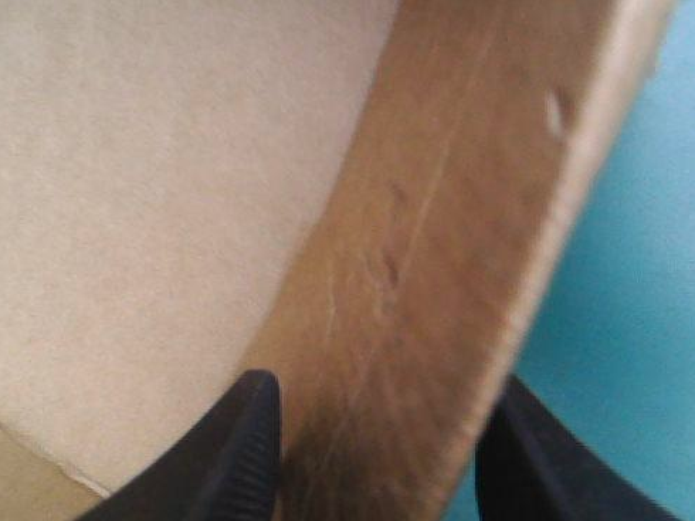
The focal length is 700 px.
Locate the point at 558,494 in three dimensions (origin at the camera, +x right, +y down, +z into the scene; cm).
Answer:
(2.4, 2.7, 8.2)

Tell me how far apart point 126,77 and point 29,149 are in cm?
3.9

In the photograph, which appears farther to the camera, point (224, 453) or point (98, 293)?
point (98, 293)

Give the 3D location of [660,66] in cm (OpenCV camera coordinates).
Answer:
(7.4, -4.6, 16.3)

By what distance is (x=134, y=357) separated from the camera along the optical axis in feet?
0.694

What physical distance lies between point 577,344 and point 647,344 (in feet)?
0.054

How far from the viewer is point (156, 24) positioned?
0.195 metres

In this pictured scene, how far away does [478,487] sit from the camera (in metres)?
0.118

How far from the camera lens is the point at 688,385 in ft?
0.567

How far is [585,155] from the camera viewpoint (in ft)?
0.265

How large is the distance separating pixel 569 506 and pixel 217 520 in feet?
0.131

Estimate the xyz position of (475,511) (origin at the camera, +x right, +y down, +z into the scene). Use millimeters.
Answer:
(35, 69, 194)

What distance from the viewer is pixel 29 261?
0.713ft

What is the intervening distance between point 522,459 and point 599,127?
44mm

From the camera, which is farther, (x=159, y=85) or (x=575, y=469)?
(x=159, y=85)

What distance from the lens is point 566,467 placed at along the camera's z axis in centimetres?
8.8

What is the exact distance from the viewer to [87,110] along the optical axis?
204 mm

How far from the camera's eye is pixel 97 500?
0.708 ft

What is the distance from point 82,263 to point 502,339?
0.160 meters

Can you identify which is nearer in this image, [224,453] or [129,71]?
[224,453]

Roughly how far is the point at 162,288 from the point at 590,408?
0.123 metres
